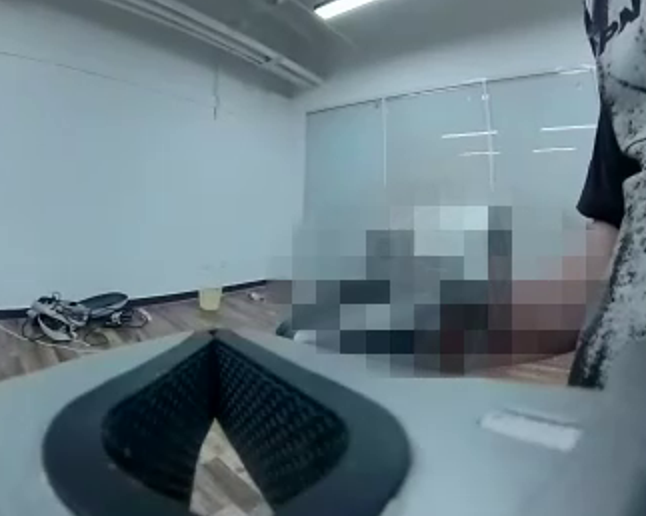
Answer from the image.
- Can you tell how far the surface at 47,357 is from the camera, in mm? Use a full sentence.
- Along the camera's viewing axis, the surface at 47,357 is 1358 mm out.
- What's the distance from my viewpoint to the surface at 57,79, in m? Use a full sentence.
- The surface at 57,79 lies at roughly 1.479 m from the camera.
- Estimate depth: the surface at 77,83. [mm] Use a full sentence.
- In this image, the depth of the surface at 77,83 is roughly 1630 mm.
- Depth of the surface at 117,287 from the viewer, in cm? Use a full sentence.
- The z-distance from the camera to the surface at 117,287 is 230.2 cm.
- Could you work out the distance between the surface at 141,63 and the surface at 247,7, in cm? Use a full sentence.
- Between the surface at 141,63 and the surface at 247,7, the distance is 154.7 cm.
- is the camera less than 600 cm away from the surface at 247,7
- yep
